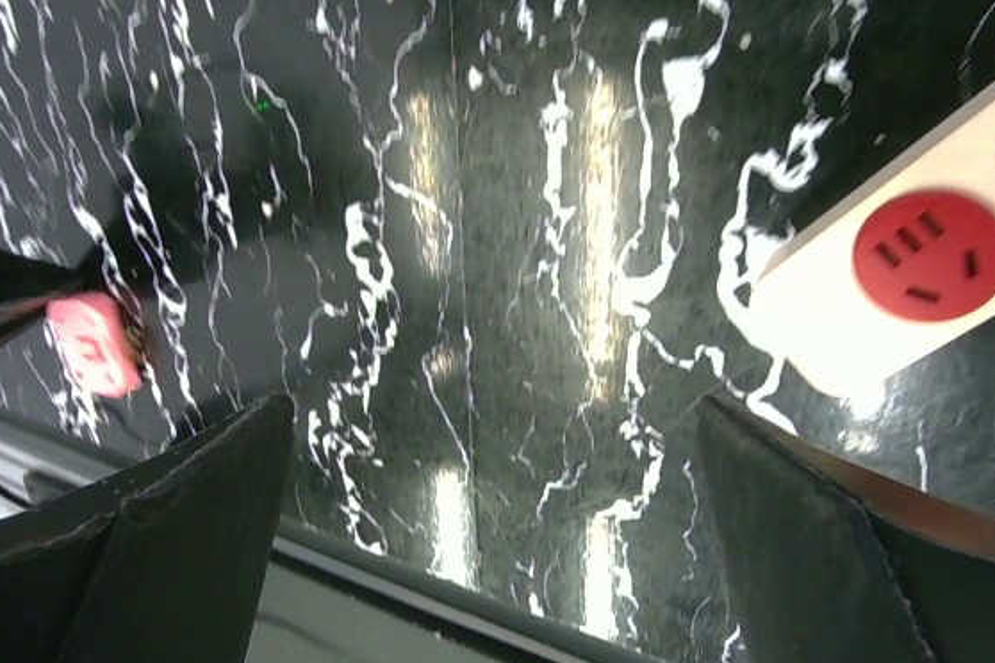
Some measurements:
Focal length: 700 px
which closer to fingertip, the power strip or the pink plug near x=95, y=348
power strip
